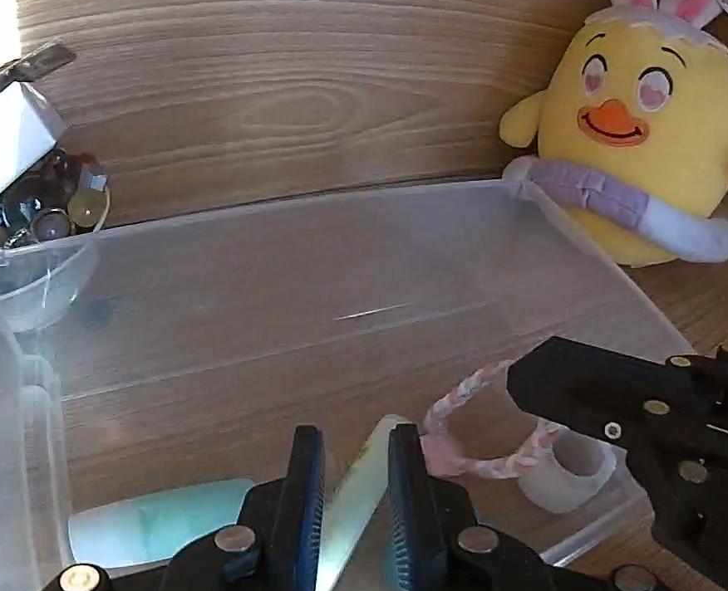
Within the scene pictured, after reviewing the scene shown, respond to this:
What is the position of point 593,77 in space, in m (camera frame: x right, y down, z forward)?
(0.147, -0.141, 0.283)

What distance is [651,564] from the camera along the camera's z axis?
0.590ft

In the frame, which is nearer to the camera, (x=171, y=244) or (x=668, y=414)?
(x=668, y=414)

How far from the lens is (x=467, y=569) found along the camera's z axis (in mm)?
73

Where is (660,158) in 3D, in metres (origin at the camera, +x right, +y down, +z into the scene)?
(0.175, -0.082, 0.259)

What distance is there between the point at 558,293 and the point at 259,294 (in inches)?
5.64

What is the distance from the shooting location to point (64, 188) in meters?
0.208

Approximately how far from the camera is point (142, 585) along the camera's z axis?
6.9 cm

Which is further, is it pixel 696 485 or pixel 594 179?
pixel 594 179

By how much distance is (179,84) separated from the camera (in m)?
0.253

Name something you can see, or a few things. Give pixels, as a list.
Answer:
- pink-and-white braided cord (444, 452)
- flat pale-green tube (360, 508)
- clear rectangular plastic bin (2, 358)

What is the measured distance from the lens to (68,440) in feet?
0.604

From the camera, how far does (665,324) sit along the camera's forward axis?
0.605ft

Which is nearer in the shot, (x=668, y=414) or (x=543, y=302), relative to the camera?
(x=668, y=414)

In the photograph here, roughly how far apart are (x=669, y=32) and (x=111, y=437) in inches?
14.84

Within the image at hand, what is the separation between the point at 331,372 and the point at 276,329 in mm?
33

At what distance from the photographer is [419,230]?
23.7cm

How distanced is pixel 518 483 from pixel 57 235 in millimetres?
226
